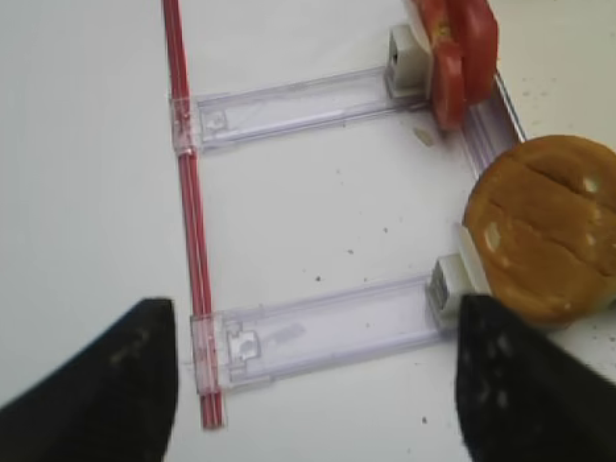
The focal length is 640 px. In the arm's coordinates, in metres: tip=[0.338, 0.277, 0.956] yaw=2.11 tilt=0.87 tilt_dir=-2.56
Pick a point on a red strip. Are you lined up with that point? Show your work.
Red strip: at (193, 202)
Going straight down, the gripper lands at: (332, 460)
Gap right in the picture ≈ -0.077 m
Gap up in the picture ≈ 0.137 m
Picture right, in the arm's axes = (cos(yaw), sin(yaw)) = (cos(2.11), sin(2.11)) = (-0.513, 0.858)
Picture up, in the arm's axes = (-sin(yaw), cos(yaw)) = (-0.858, -0.513)
Move = gap right × picture right + gap up × picture up = -0.077 × (-0.513, 0.858) + 0.137 × (-0.858, -0.513) = (-0.078, -0.136) m
Goal = tip + move = (0.338, 0.277) + (-0.078, -0.136) = (0.260, 0.141) m
Distance to move = √((-0.078)² + (-0.136)²) = 0.157 m
Lined up (within 0.02 m)? 0.157 ≥ 0.02, so no
